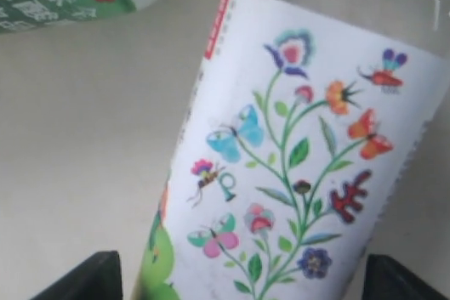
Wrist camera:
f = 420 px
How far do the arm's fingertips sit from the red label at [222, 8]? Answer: About 7.4 cm
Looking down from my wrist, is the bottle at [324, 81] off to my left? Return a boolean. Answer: False
